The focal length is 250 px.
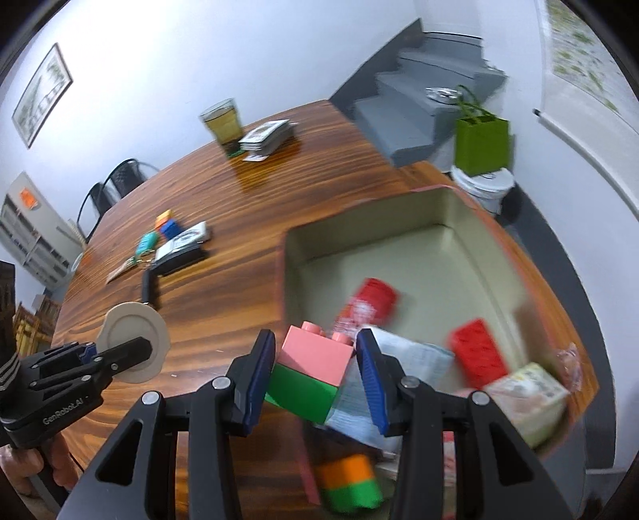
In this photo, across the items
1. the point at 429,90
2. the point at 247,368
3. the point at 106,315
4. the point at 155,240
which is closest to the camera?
the point at 247,368

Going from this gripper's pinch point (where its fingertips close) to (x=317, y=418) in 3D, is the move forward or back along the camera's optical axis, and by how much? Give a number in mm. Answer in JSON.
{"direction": "back", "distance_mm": 40}

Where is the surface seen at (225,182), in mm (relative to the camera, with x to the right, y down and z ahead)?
(-180, -184, 448)

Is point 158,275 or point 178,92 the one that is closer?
point 158,275

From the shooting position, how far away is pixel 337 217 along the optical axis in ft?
0.726

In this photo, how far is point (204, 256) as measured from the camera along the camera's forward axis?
12.90 inches

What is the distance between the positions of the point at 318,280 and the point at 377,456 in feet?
0.563

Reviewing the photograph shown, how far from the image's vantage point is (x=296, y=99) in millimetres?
1517

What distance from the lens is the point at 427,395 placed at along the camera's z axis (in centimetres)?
6.5

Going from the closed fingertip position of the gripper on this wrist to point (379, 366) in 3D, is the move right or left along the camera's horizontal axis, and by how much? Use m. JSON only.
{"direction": "right", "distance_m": 0.023}

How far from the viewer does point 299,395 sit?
3.71 inches

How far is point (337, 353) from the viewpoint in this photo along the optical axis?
0.101m

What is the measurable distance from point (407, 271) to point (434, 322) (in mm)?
59

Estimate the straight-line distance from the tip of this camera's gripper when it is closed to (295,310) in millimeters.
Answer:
77

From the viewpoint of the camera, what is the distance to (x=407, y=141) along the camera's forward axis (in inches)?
40.68

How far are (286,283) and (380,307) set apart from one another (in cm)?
7.7

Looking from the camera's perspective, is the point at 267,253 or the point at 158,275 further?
the point at 158,275

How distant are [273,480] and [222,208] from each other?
394 millimetres

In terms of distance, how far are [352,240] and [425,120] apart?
1.138 meters

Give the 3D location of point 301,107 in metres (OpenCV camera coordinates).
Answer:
(-0.040, -0.502, 0.622)

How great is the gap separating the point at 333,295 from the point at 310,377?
0.141m

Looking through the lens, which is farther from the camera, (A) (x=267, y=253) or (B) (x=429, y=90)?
(B) (x=429, y=90)

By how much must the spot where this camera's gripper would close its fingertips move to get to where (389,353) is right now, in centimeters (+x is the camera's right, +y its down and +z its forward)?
(4.6, 1.4, 1.5)

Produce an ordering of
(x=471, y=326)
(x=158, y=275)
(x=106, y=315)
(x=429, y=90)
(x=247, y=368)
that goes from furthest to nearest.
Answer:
(x=429, y=90) > (x=158, y=275) > (x=471, y=326) > (x=106, y=315) > (x=247, y=368)

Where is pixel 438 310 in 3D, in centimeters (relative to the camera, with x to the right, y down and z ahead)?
(11.0, 3.3, 19.8)

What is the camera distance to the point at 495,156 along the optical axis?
790mm

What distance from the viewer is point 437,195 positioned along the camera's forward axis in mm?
210
